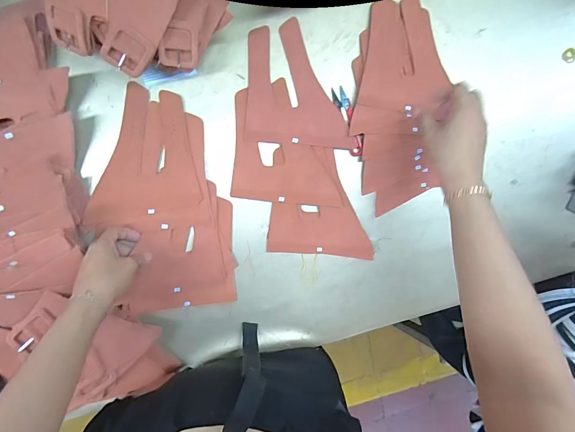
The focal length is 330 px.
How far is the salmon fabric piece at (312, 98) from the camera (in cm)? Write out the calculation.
Opposite edges: (289, 19), (352, 150)
Physical size ~ 20.7 cm
Apparent size = sqrt((352 - 289)**2 + (150 - 19)**2) = 145 px
Distance = focal length * physical size / apparent size = 330 * 20.7 / 145 = 47.1 cm
